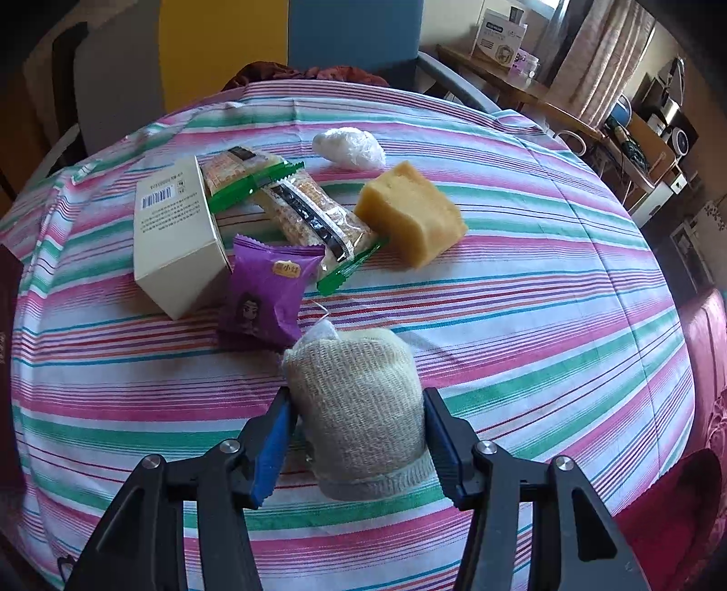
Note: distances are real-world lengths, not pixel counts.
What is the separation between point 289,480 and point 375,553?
0.204 ft

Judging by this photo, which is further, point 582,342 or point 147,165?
point 147,165

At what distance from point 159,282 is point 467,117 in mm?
456

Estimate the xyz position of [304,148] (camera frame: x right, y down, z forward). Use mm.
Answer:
(-52, -166, 236)

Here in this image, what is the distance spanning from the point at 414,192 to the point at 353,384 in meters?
0.142

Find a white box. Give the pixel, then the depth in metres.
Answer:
[175,237], 0.121 metres

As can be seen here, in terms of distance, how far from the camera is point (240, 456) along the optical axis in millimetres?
71

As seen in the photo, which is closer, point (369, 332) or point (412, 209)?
point (369, 332)

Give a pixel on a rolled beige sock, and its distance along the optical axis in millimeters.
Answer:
[359, 405], 99 millimeters

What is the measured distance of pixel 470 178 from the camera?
24.6 cm

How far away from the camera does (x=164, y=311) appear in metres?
0.154

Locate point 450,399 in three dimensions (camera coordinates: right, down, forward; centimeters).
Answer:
(5.4, 4.8, 15.3)

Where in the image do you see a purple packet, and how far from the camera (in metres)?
(266, 291), 0.135 metres

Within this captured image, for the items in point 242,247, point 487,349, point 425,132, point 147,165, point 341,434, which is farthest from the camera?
point 425,132

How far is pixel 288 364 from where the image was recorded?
0.108m

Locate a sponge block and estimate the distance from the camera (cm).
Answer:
(409,214), 16.7 cm

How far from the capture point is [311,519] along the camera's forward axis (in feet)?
0.378

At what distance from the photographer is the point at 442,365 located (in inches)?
6.38

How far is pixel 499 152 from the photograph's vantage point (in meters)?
0.285

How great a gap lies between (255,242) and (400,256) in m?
0.097

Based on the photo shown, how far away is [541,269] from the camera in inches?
8.12
